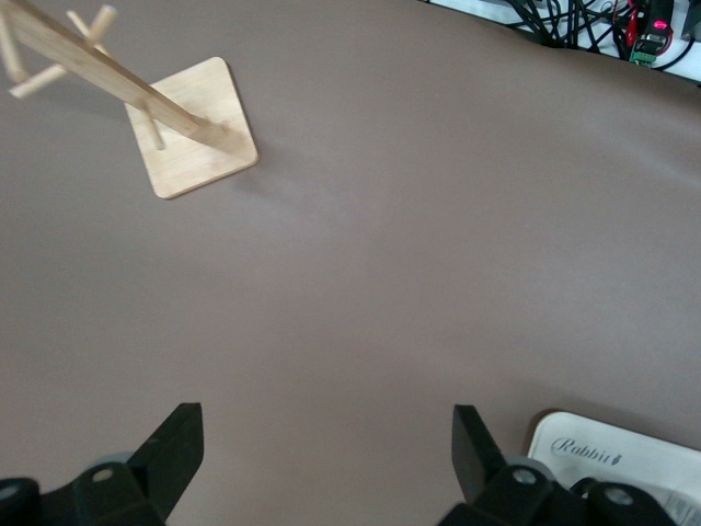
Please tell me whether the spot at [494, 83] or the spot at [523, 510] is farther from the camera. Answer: The more distant is the spot at [494, 83].
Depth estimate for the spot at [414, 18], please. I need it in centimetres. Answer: About 57.2 centimetres from the camera.
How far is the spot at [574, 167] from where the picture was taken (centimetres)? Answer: Its depth is about 55.2 centimetres.
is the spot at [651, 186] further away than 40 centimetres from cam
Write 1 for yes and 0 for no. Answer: 1
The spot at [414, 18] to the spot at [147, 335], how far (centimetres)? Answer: Somewhere around 58.6 centimetres.
